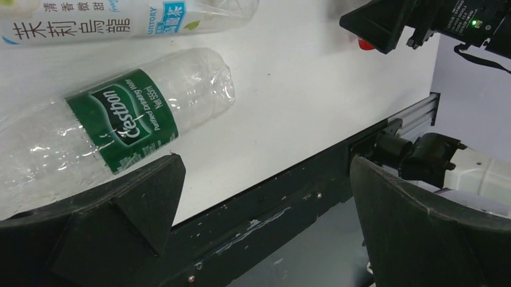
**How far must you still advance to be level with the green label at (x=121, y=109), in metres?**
0.053 metres.

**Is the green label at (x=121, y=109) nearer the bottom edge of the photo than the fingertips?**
No.

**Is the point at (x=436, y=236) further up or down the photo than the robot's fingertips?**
Down.

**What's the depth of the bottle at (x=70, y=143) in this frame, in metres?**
0.187 metres.

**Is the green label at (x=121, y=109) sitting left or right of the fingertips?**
Left.

